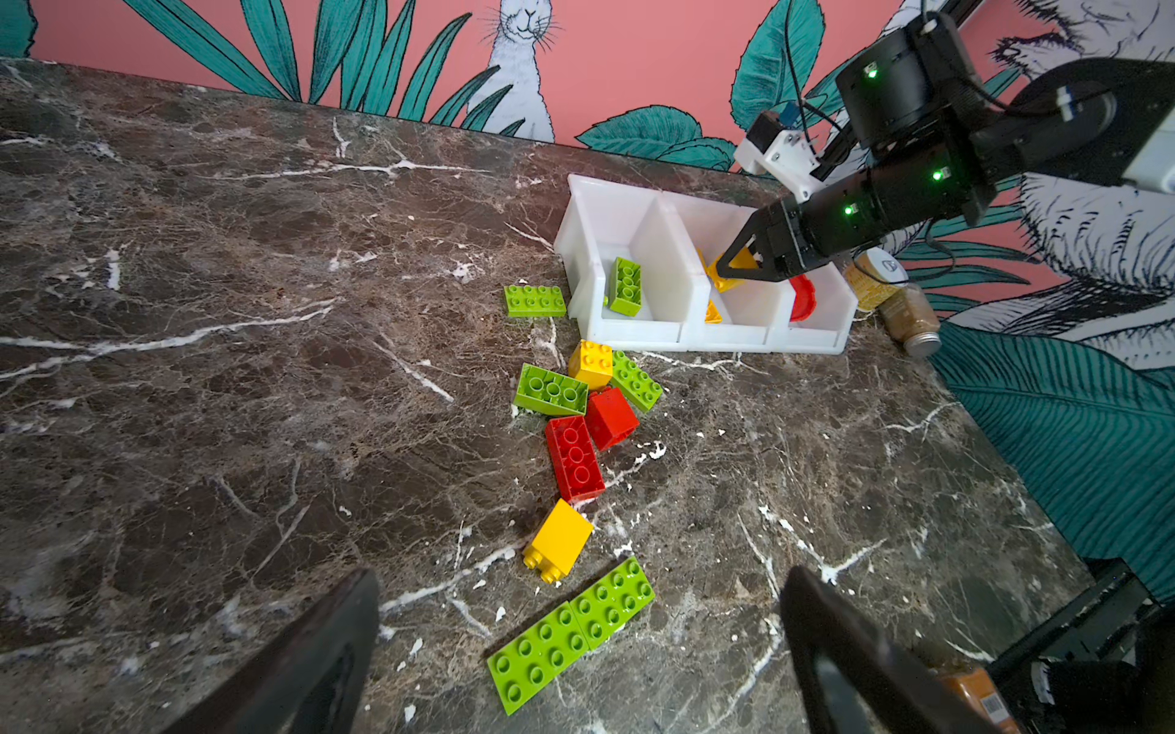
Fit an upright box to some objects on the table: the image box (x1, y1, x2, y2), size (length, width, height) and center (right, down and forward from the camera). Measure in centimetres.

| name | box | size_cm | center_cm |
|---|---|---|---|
| red toy brick | [586, 387, 639, 451] | [4.3, 3.6, 3.1] | [1.7, 4.7, 37.9] |

